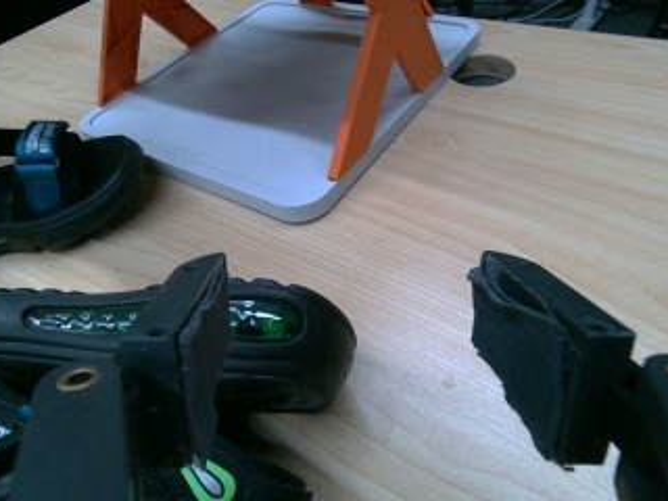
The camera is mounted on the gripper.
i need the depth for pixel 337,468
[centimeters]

17.3 centimeters, roughly.

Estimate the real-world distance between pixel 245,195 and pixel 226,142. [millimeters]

Roughly 61 millimeters.

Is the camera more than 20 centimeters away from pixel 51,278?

Yes

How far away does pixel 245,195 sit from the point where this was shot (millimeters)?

About 272 millimeters.

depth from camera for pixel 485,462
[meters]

Close to 0.169 meters.

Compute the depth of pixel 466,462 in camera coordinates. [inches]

It's 6.7 inches away.

